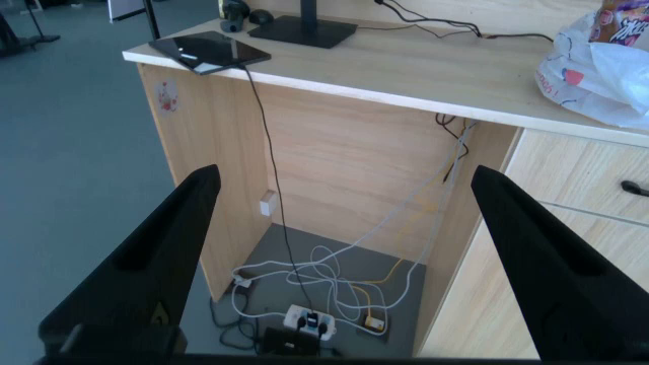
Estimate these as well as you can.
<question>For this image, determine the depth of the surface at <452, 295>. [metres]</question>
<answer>0.724 m.</answer>
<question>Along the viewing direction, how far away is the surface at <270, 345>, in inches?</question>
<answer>Roughly 41.4 in from the viewpoint.</answer>
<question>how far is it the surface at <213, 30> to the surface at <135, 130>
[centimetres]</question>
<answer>Close to 140.0 cm.</answer>
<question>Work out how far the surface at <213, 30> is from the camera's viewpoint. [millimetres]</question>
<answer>Around 711 mm.</answer>
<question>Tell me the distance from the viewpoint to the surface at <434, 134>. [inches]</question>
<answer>That's 37.4 in.</answer>
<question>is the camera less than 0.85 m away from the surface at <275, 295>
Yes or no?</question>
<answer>no</answer>
